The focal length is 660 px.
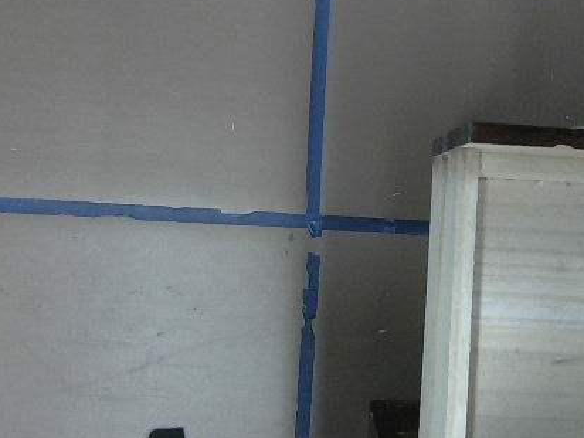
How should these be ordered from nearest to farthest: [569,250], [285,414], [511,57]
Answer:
[569,250], [511,57], [285,414]

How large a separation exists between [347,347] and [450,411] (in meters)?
0.172

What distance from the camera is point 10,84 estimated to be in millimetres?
450

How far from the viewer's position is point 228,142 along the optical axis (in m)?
0.450

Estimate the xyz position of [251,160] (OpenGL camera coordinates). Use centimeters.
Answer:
(-2.7, 4.0, -45.1)

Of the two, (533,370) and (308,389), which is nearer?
(533,370)

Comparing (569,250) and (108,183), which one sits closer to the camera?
(569,250)

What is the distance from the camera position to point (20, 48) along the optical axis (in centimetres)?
44.7

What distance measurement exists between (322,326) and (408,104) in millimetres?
165

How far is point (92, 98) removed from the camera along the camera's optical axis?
449 mm

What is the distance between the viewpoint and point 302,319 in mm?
461

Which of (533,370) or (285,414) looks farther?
(285,414)

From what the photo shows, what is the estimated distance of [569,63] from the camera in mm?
438

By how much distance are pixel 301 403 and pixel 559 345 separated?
197 mm

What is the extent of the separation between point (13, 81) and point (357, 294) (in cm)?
27.3

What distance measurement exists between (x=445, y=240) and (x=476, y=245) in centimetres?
3.2

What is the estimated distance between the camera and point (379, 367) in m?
0.463

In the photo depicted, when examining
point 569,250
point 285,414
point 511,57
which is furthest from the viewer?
point 285,414

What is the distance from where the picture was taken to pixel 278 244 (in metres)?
0.456

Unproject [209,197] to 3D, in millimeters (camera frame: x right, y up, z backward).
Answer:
(-57, 15, -454)

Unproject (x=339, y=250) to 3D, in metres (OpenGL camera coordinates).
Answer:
(0.033, -0.022, -0.455)

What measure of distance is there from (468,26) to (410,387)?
0.835 ft

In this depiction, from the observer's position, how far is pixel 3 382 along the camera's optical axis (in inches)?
18.53
